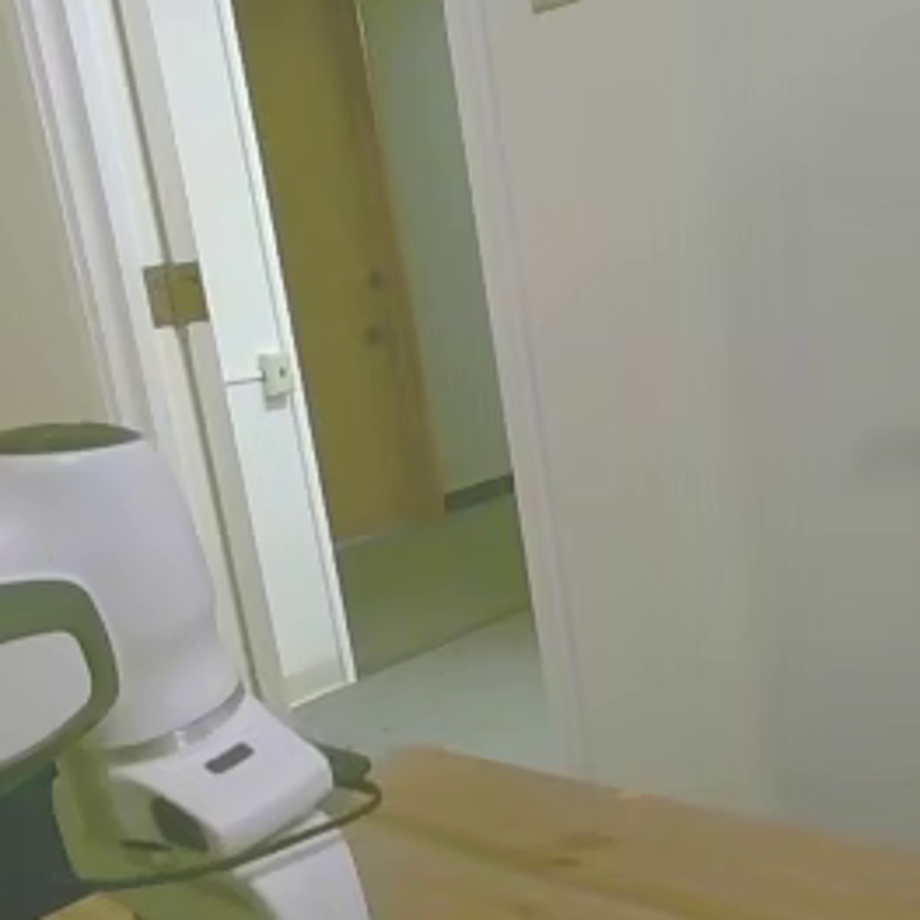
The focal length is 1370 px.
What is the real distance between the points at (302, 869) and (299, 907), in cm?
1.6
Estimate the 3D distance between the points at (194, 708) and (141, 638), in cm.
4.1
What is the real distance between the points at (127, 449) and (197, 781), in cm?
14.3
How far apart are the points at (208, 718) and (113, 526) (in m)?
0.10
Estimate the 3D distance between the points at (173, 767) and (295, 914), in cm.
8.2
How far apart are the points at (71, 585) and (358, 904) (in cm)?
18.7
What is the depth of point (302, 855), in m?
0.59
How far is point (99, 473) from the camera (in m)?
0.55
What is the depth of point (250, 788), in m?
0.58
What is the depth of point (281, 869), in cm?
58.4
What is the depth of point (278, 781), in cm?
58.9
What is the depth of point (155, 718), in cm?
58.9
